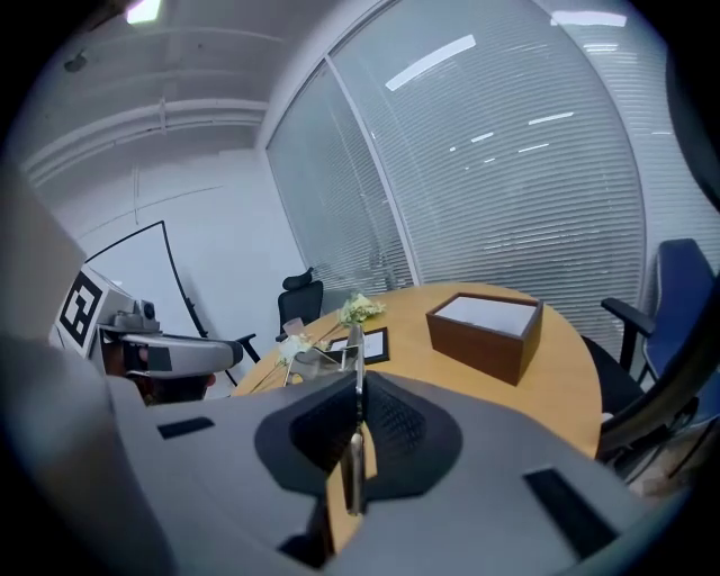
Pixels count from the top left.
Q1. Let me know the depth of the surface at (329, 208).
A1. roughly 1124 mm

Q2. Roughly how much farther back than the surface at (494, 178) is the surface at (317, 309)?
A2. roughly 795 mm

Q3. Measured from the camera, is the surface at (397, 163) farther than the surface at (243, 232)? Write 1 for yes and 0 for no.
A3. 0

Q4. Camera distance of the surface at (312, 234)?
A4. roughly 1358 mm

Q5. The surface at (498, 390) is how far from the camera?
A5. roughly 206 mm

